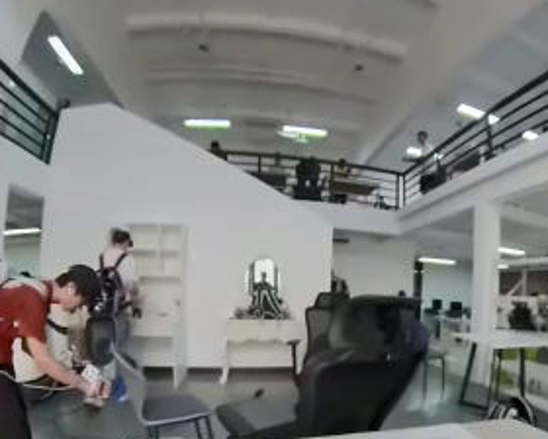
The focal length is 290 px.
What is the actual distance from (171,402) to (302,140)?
839.2 cm

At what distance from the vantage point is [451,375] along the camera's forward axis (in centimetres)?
317.2

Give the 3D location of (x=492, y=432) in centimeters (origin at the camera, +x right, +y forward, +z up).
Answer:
(59.6, 52.7, -54.8)

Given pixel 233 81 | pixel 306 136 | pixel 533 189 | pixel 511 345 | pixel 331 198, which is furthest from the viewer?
pixel 306 136

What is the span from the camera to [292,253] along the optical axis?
3.952 m

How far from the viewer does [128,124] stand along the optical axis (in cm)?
414.5

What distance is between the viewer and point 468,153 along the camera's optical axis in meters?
4.170

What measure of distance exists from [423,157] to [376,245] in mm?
2224

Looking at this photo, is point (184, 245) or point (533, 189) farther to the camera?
point (184, 245)

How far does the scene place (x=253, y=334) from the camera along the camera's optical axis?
3267mm

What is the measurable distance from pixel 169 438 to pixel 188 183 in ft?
9.860

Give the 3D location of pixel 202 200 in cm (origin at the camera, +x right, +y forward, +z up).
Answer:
(-91.1, 397.5, 25.4)

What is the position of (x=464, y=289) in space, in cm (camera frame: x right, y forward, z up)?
(519.2, 694.8, -164.0)

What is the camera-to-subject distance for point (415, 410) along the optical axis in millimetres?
2201

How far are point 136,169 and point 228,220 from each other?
139.8cm

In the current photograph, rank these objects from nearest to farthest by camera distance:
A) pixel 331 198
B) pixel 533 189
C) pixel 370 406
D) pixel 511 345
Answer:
1. pixel 370 406
2. pixel 511 345
3. pixel 533 189
4. pixel 331 198

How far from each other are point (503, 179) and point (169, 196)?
408.0 centimetres

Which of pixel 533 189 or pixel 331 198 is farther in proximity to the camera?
pixel 331 198

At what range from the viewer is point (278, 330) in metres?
3.270

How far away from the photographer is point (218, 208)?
13.047 ft

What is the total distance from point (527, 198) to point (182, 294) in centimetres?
479.4

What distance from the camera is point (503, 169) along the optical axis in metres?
2.915

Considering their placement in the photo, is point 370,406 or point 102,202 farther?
point 102,202
